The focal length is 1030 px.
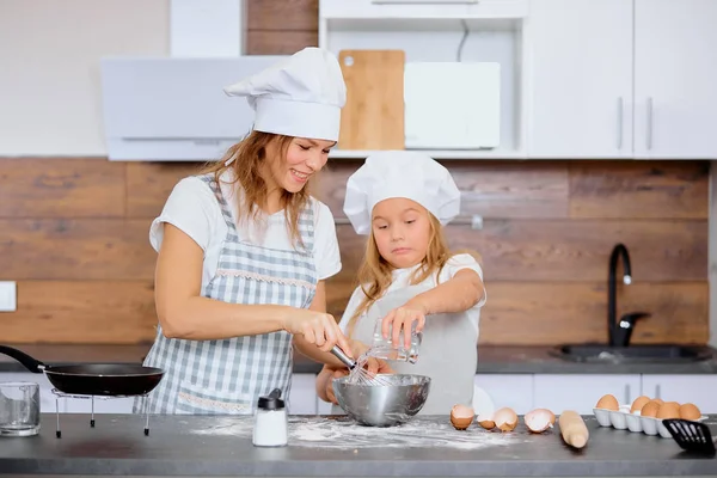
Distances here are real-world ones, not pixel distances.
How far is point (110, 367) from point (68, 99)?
1852mm

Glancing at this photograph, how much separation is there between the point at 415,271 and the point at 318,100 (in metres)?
0.58

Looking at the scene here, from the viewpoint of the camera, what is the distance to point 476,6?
10.6 ft

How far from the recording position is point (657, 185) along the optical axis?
11.8 feet

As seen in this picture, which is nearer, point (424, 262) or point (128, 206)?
point (424, 262)

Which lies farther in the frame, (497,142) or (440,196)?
(497,142)

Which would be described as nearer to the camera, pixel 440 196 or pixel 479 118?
pixel 440 196

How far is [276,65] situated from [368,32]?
138 cm

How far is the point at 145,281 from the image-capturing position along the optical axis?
359cm

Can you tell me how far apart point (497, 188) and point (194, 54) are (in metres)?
1.15

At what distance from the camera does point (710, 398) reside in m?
3.14

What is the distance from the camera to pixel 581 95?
129 inches

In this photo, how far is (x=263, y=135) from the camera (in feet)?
7.36

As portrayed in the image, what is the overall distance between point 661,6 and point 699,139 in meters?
0.44

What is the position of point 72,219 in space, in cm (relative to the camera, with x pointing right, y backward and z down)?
(-101, -361, -7)

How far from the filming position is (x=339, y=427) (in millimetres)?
1947

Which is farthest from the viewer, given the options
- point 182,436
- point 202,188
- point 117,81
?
point 117,81

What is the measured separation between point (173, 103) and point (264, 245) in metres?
1.04

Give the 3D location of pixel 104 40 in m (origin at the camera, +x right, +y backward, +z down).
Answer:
(-0.88, -3.56, -0.69)

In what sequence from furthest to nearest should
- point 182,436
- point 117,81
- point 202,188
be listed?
point 117,81 → point 202,188 → point 182,436

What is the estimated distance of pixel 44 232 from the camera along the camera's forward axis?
361 cm

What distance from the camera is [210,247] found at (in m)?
2.24

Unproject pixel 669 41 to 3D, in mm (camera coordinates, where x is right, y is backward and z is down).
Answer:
(990, -3266, -629)
